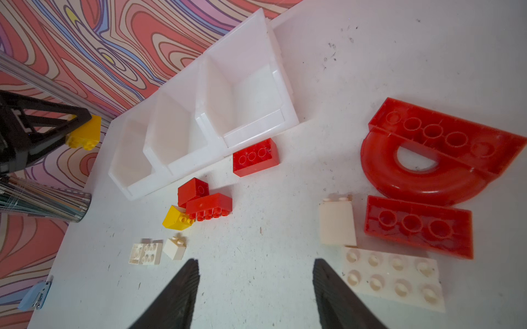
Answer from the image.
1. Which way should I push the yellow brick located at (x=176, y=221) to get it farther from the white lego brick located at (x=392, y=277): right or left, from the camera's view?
Left
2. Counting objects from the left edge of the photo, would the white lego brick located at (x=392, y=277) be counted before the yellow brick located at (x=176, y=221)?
No
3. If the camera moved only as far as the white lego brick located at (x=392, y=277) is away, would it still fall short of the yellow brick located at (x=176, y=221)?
Yes
